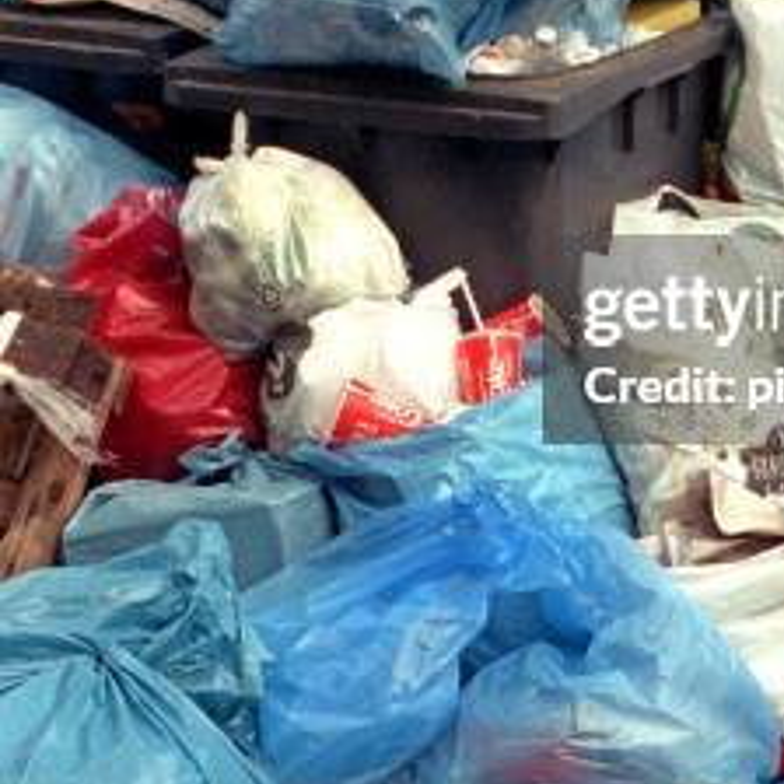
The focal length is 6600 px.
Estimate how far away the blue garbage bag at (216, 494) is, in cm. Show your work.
Edges: (84, 499), (333, 533)
True size ≈ 31.3 cm
Apparent size = √((333 − 84)² + (533 − 499)²) = 251 px
Depth = focal length × true size ÷ apparent size = 6600 × 31.3 ÷ 251 = 823.0 cm
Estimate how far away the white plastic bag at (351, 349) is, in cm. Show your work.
Edges: (264, 364), (458, 364)
True size ≈ 24.9 cm
Apparent size = 458 − 264 = 194 px
Depth = focal length × true size ÷ apparent size = 6600 × 24.9 ÷ 194 = 847.1 cm
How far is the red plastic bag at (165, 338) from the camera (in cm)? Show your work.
Edges: (117, 197), (176, 473)
True size ≈ 37.4 cm
Apparent size = √((176 − 117)² + (473 − 197)²) = 282 px
Depth = focal length × true size ÷ apparent size = 6600 × 37.4 ÷ 282 = 875.3 cm
